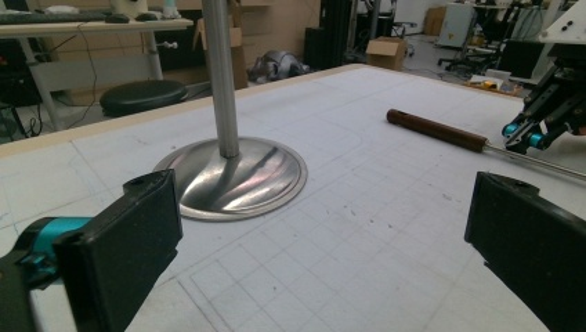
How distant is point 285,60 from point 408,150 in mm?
2309

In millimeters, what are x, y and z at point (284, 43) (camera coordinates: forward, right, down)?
(2989, -92, -1222)

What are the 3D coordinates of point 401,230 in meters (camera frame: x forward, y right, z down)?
(0.232, 0.084, 0.050)

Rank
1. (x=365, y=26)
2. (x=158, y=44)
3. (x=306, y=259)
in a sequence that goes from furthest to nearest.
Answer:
1. (x=365, y=26)
2. (x=158, y=44)
3. (x=306, y=259)

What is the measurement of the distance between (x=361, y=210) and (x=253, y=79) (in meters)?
2.421

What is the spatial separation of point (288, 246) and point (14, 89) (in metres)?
2.500

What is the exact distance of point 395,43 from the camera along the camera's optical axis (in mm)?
2394

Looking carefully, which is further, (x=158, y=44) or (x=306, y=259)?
(x=158, y=44)

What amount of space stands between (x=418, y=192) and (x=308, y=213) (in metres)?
0.108

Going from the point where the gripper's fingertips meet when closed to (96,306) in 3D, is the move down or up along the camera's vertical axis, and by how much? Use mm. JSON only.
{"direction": "down", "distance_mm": 20}

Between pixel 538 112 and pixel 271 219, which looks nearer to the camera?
pixel 271 219

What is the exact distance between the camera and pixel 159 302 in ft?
0.565

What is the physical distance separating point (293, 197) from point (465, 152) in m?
0.222

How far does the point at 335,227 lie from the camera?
0.762 ft

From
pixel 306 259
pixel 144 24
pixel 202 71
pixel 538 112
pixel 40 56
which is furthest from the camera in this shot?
pixel 202 71

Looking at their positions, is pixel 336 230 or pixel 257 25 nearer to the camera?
pixel 336 230

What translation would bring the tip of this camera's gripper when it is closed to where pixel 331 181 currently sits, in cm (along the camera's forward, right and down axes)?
(17.5, 2.7, 0.8)

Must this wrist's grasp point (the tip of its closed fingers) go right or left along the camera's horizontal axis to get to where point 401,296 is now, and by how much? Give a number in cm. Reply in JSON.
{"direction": "right", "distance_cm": 5.6}

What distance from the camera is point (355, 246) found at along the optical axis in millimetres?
216

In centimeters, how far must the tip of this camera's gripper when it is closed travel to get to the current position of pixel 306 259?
10.7

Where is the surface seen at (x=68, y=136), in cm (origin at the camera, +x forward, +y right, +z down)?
(35.7, -27.0, -3.6)

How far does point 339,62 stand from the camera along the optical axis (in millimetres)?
2592

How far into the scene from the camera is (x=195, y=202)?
0.805 ft

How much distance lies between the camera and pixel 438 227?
0.236m

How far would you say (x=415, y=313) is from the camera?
17.2cm

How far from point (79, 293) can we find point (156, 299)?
0.439 ft

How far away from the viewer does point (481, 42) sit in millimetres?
3480
